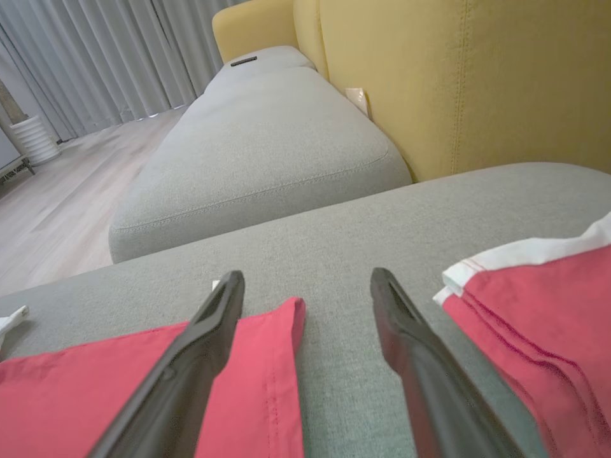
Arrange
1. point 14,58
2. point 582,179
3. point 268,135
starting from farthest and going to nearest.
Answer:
point 14,58, point 268,135, point 582,179

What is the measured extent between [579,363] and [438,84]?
1.394 feet

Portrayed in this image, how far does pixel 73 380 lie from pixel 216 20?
2.822m

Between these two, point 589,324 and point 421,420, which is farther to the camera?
point 589,324

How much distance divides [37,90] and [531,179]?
14.159 ft

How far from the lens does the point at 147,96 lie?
332.0 cm

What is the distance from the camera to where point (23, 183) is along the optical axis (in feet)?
7.748

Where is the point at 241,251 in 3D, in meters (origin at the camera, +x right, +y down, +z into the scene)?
(-0.065, 0.023, 0.318)

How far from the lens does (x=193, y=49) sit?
10.383ft

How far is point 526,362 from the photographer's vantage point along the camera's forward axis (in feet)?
0.419

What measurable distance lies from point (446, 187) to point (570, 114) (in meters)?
0.244

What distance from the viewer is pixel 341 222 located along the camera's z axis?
328mm

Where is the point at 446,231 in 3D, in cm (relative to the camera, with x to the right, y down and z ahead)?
(12.3, 0.3, 27.4)

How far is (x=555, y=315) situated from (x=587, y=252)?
0.063 m

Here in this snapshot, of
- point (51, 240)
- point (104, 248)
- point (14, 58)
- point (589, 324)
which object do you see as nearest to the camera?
point (589, 324)

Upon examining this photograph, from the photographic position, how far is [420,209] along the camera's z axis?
1.041ft

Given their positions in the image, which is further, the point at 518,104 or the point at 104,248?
the point at 104,248

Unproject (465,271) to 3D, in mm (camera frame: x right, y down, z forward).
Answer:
(86, 23, 168)

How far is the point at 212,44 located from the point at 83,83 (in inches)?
54.03

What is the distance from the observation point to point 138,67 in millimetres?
3177

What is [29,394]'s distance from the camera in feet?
0.673

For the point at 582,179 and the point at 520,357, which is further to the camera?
the point at 582,179

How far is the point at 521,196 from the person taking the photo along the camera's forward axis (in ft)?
1.010
